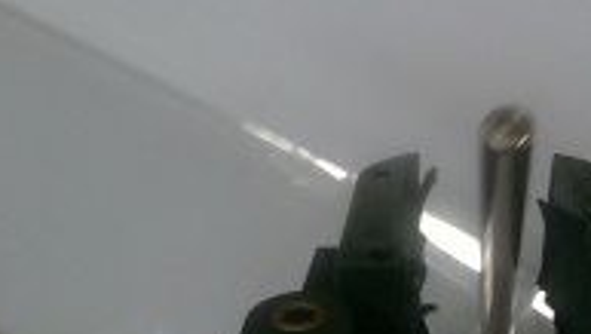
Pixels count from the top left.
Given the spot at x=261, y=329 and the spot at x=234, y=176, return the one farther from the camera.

My answer is the spot at x=234, y=176.

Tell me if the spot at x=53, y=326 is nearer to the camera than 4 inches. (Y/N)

N

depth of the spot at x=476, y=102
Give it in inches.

About 6.2 inches from the camera.

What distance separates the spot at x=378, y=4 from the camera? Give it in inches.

Maybe 7.2 inches.

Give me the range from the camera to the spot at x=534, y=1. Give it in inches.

Estimated at 6.7 inches.

